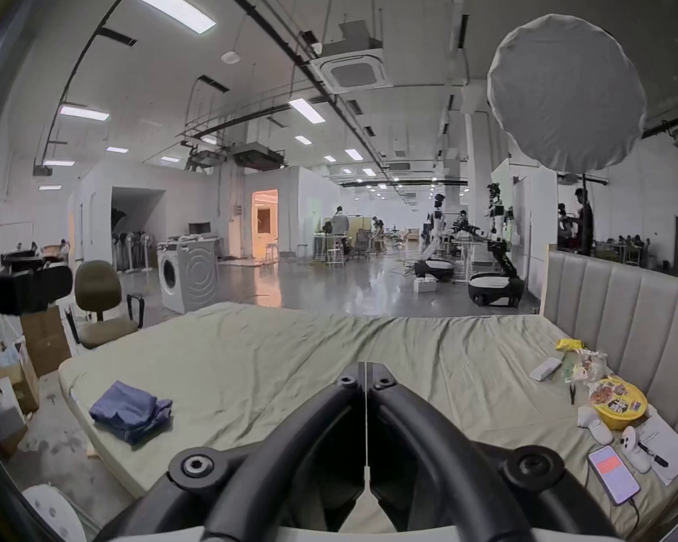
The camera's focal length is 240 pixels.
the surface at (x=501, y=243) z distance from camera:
2.49 m.
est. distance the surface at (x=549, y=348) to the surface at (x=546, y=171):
2.60 m.
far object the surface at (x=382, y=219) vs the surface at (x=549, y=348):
The surface at (x=382, y=219).
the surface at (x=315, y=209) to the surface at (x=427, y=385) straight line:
7.76 m.
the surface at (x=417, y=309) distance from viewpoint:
2.75 m.
